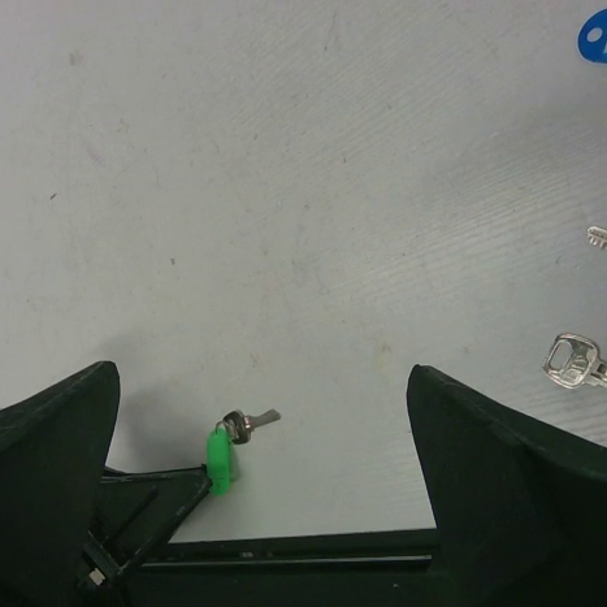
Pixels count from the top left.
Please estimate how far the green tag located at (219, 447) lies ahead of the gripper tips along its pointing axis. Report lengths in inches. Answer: Approx. 3.4 inches.
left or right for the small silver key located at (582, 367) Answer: Right.
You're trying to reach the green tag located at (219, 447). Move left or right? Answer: Left.
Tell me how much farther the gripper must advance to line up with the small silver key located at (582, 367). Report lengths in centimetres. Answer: Approx. 5.2 centimetres.
